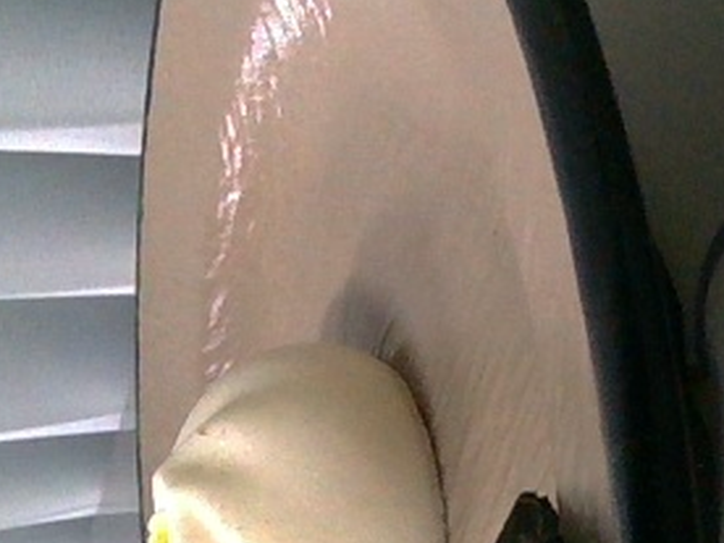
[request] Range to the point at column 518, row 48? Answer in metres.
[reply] 0.078 m
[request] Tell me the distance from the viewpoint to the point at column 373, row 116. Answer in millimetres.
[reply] 162 mm
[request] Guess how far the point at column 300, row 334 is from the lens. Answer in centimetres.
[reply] 21.2 cm
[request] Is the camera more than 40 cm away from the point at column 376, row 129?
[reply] no
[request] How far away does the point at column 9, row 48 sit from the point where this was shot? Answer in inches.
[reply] 15.1 in
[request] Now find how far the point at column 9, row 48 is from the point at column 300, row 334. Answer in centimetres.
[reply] 22.3 cm
